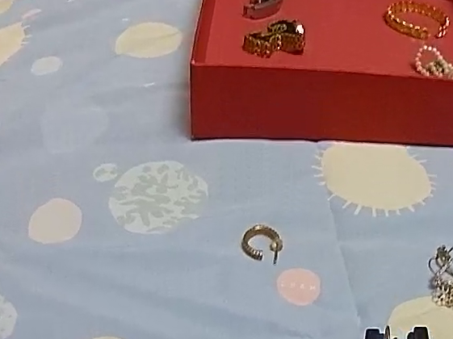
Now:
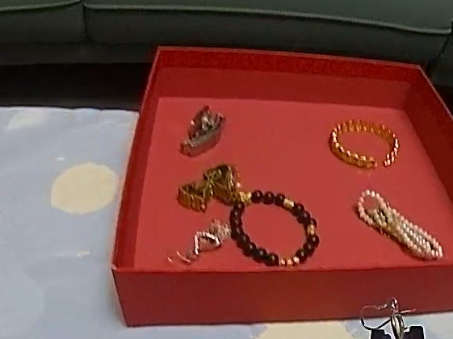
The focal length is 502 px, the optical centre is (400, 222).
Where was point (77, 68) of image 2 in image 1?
hidden
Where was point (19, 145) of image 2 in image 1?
[82, 11]
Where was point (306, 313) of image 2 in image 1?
[371, 131]
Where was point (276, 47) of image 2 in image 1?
out of view
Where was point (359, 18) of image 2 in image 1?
out of view
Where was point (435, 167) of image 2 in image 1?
out of view
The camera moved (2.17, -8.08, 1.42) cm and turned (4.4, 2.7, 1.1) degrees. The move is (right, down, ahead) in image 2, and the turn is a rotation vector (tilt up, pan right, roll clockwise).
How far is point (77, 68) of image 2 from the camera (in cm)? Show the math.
Match in image 1: hidden, so can't triangulate
Depth ≈ 102.2 cm
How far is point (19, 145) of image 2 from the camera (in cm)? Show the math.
Match in image 1: (82, 11)
Lens distortion: too large to triangulate
Depth ≈ 30.4 cm
